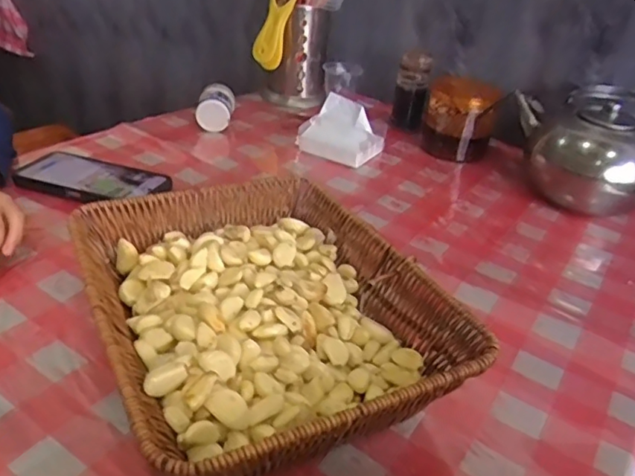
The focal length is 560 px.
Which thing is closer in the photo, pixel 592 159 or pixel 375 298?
pixel 375 298

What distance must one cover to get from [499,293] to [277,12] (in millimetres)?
546

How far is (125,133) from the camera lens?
0.777 m

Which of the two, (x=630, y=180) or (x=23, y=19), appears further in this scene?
(x=23, y=19)

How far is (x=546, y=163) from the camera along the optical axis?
0.739 m

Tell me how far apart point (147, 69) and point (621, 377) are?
125.8 cm

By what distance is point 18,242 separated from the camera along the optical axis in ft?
1.671

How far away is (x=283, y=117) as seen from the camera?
883 mm

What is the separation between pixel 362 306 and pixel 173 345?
0.160 m

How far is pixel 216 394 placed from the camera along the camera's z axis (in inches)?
13.79

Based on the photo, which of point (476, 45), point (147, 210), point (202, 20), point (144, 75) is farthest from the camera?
point (144, 75)

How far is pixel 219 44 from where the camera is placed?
1201 millimetres

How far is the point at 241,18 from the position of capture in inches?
44.56

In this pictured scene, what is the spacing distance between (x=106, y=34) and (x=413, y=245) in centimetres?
116.0

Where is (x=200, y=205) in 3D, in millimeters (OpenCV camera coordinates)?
(-110, -30, 530)

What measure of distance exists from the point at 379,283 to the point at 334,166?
0.322m

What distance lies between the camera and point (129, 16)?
135.6 centimetres

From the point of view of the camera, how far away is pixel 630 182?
0.743 metres

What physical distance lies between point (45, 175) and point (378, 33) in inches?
21.21

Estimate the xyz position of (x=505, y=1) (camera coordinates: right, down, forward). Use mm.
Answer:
(253, -320, 757)

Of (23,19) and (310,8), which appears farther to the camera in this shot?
(23,19)

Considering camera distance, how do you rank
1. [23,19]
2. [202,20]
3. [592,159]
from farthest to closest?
1. [23,19]
2. [202,20]
3. [592,159]

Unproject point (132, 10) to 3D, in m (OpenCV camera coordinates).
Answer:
(-0.439, -0.539, 1.338)
